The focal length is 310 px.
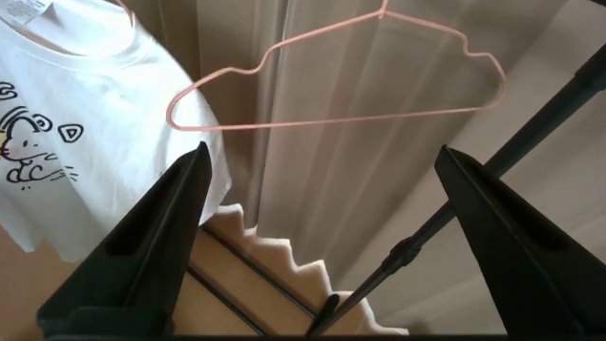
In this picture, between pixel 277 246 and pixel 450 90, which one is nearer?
pixel 450 90

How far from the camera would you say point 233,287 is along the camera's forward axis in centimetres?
114.9

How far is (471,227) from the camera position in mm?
121

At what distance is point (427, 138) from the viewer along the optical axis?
0.58m

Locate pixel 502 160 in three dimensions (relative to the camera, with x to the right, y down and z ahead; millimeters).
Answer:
(204, -10, 313)

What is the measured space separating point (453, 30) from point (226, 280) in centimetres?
107.6

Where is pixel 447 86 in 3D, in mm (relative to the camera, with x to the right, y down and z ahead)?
(231, -135, 493)

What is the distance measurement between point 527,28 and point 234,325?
3.708ft

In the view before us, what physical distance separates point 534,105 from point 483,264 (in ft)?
1.37

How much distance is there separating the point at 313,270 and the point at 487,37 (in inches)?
40.05

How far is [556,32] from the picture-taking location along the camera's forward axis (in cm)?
37.2

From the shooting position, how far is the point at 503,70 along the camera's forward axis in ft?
1.40

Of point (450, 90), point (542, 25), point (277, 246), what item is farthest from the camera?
point (277, 246)

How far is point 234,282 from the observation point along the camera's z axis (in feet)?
3.80

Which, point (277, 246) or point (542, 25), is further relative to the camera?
point (277, 246)

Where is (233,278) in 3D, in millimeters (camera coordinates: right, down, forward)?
(-268, 412, 1168)

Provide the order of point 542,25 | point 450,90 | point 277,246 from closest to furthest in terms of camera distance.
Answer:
point 542,25 < point 450,90 < point 277,246

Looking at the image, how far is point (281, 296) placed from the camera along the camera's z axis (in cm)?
116.2

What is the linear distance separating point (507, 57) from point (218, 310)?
110.7 centimetres

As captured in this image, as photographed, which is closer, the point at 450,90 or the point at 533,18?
the point at 533,18

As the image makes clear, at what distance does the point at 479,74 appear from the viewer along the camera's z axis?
1.471 feet

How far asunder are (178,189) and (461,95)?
49.3 centimetres

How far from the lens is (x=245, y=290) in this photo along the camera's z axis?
1149 millimetres
